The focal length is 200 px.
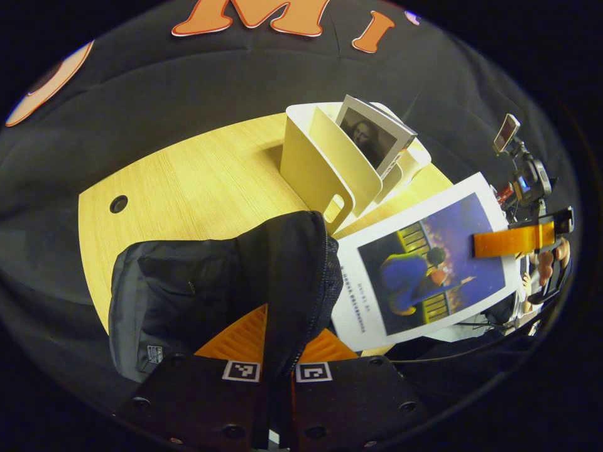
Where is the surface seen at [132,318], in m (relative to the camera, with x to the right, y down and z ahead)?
(-0.233, 0.150, 0.178)

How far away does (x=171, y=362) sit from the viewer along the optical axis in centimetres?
5.2

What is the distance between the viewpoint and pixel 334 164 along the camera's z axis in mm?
425

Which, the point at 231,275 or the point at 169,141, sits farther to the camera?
the point at 169,141

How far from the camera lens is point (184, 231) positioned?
35.7 centimetres

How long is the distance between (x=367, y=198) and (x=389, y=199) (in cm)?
16.6

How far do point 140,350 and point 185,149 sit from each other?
548 millimetres

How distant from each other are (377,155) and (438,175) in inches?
21.86

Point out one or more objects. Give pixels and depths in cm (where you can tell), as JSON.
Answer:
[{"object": "wooden table", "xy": [188, 182], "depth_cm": 41.2}, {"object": "black schoolbag", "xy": [188, 295], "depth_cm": 24.4}, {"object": "blue picture cover", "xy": [426, 270]}, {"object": "cream bookshelf", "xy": [314, 170], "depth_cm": 36.0}]

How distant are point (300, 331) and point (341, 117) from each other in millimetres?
441

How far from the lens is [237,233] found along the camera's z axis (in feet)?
1.254

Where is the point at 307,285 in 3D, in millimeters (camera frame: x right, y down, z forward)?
(4, 37, 108)

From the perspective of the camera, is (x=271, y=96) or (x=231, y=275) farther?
(x=271, y=96)

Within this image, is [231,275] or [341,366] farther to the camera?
[231,275]

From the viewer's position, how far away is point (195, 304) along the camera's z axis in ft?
0.796

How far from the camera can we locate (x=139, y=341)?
163 millimetres

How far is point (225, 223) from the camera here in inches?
15.22

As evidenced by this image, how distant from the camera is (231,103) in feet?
1.447
